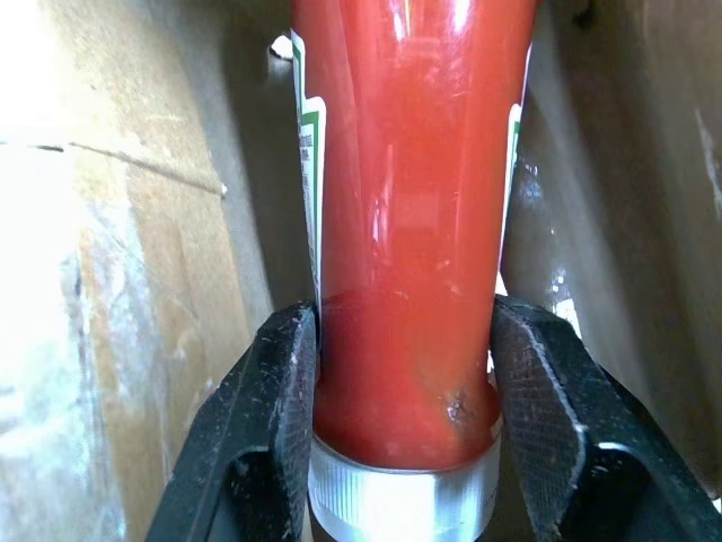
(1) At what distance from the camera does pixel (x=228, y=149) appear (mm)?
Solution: The camera is 146 millimeters from pixel (x=228, y=149).
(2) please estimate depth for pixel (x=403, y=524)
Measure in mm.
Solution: Roughly 88 millimeters from the viewpoint.
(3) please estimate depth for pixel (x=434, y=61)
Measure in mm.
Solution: The camera is 71 millimeters from pixel (x=434, y=61).
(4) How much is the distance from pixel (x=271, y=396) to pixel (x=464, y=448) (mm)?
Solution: The distance is about 42 millimeters.
